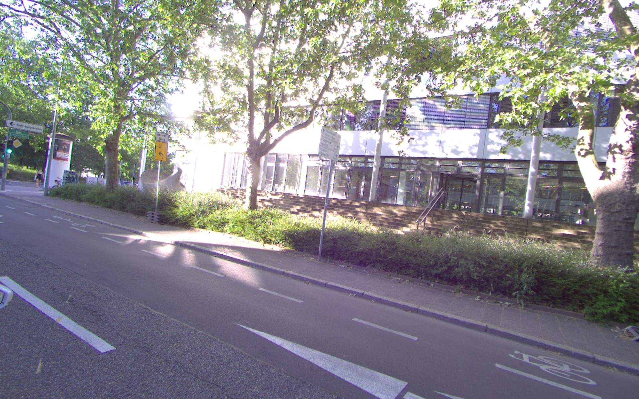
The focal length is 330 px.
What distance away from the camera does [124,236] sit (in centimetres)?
1002

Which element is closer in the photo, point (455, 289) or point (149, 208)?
point (455, 289)

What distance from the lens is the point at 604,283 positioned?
6.27 metres

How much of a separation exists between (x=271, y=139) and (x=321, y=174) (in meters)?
13.4

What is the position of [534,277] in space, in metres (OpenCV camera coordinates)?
(4.36, 1.36, 6.71)

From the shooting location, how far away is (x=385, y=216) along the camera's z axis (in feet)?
53.8

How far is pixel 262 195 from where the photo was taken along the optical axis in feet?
70.7

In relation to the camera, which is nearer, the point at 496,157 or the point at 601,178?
the point at 601,178

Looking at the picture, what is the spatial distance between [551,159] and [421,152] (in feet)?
22.5

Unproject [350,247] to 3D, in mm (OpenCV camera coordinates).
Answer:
(839, 1042, 9185)

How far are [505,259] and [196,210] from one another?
10.2m

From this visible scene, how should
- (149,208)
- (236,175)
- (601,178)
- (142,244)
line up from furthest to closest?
(236,175) → (149,208) → (142,244) → (601,178)

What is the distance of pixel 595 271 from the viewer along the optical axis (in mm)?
6363

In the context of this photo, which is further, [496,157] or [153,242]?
[496,157]

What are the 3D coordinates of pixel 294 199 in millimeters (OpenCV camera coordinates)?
(-1607, -549, 20153)

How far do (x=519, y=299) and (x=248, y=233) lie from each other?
25.6 feet

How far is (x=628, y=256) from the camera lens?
6.54m

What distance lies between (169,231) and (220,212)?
1861mm

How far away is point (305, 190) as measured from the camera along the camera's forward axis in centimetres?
2589

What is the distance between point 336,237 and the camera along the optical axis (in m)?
9.54

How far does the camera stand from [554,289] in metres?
6.54

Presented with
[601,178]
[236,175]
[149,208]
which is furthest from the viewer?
[236,175]

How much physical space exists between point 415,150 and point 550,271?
15389mm
